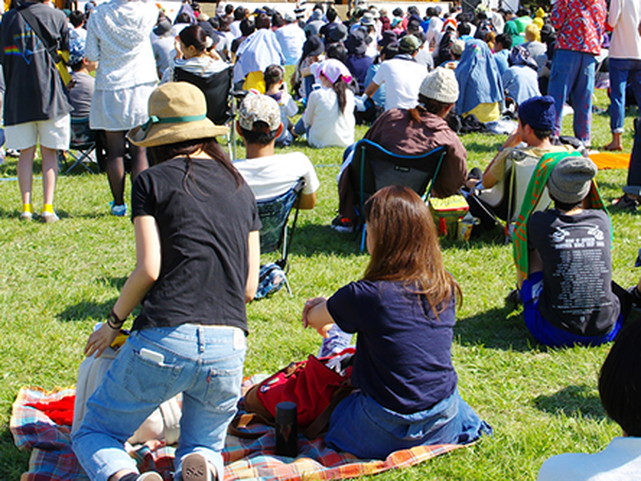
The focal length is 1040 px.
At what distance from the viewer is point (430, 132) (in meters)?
6.33

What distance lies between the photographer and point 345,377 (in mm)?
4241

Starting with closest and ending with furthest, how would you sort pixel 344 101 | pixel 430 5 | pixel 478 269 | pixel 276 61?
pixel 478 269 < pixel 344 101 < pixel 276 61 < pixel 430 5

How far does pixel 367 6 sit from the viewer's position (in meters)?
23.8

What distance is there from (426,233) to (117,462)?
132 centimetres

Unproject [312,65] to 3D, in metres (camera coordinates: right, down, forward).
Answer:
(-0.09, -2.03, 11.92)

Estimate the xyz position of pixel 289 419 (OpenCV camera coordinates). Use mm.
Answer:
(-114, 680, 4076)

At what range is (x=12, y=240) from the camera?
23.7 ft

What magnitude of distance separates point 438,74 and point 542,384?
2.34 metres

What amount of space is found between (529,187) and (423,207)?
196cm

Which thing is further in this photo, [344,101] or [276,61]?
[276,61]

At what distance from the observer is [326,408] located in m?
4.21

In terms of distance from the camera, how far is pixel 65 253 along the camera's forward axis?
685 cm

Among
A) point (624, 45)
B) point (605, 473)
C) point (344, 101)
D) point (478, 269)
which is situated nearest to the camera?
point (605, 473)

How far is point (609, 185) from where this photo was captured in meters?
8.49

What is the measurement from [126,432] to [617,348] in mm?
1964

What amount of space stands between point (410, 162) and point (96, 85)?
2456 mm

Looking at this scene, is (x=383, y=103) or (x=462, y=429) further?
(x=383, y=103)

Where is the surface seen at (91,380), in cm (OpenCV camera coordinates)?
(-81, 49, 380)

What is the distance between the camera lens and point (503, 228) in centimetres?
706

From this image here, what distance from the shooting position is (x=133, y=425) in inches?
144

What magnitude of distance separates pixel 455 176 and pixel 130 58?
247 cm

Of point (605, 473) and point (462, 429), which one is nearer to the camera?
point (605, 473)
